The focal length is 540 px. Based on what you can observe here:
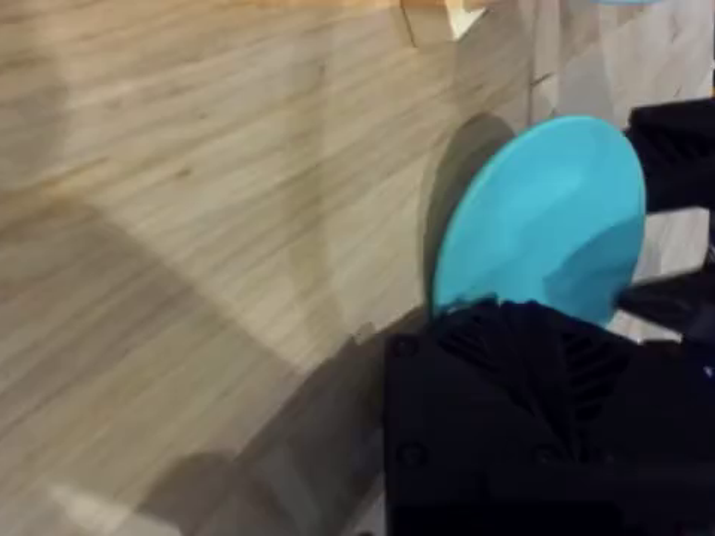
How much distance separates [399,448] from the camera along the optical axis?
0.427 feet

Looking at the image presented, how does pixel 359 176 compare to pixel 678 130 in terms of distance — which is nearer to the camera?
pixel 359 176

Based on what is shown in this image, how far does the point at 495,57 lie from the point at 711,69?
0.776 metres

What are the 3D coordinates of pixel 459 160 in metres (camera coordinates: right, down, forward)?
(0.038, -0.040, 0.200)

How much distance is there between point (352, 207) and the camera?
0.154 metres

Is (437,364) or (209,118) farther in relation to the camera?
(437,364)

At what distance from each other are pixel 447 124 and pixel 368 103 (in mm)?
47

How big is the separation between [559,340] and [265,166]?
10.4 cm

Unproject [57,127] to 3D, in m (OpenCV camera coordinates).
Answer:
(-0.050, -0.023, 0.091)

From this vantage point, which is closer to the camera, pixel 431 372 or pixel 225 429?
pixel 225 429

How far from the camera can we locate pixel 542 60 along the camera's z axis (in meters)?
0.261

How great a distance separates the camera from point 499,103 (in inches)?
8.85

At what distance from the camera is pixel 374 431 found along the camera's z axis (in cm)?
17.0

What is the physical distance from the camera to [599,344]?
164mm

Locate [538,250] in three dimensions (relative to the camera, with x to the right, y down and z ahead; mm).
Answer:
(67, -6, 200)

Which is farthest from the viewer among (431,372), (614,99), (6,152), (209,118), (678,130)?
(614,99)

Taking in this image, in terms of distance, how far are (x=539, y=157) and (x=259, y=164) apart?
10.7 centimetres

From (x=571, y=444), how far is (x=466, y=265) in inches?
2.91

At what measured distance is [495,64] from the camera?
0.220 meters

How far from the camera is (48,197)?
0.298 ft

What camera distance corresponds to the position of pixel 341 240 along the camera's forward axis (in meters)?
0.151

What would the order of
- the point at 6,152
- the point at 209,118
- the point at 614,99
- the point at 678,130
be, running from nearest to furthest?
the point at 6,152
the point at 209,118
the point at 678,130
the point at 614,99

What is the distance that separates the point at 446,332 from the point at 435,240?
0.032 meters
